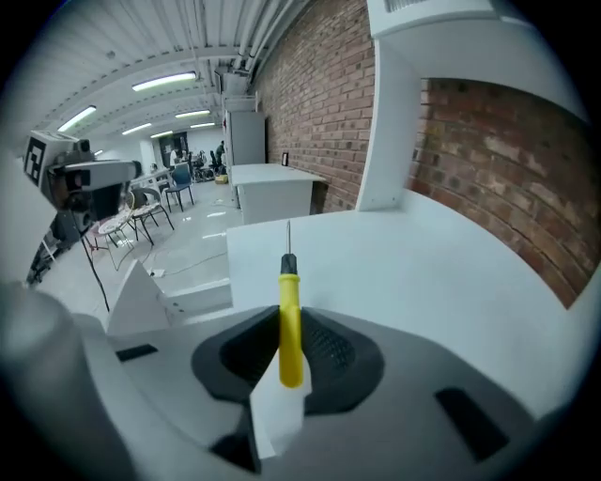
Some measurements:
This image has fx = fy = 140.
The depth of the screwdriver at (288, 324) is 11 cm.
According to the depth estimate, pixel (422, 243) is 29 cm from the camera.
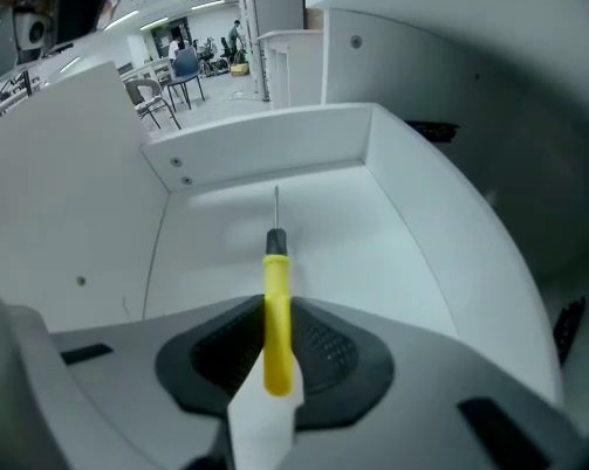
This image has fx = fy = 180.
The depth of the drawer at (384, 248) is 17 cm.
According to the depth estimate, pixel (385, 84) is 17 cm from the camera.
